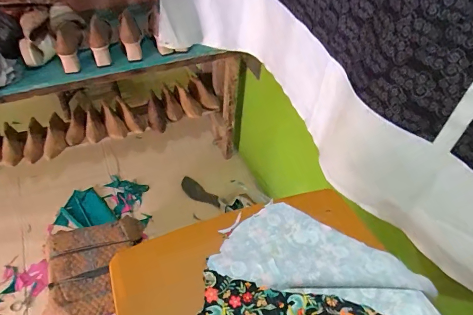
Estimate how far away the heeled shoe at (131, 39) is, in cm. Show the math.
Opposite edges: (126, 9), (133, 62)
Actual size parallel to the image plane: about 18.0 cm
Apparent size = sqrt((133 - 126)^2 + (62 - 9)^2) = 53 px
Focal length: about 350 px
Distance = focal length * actual size / apparent size = 350 * 18.0 / 53 = 118.9 cm
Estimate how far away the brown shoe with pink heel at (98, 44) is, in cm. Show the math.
Opposite edges: (97, 15), (98, 67)
Actual size parallel to the image plane: about 17.5 cm
Apparent size = sqrt((98 - 97)^2 + (67 - 15)^2) = 52 px
Distance = focal length * actual size / apparent size = 350 * 17.5 / 52 = 117.8 cm
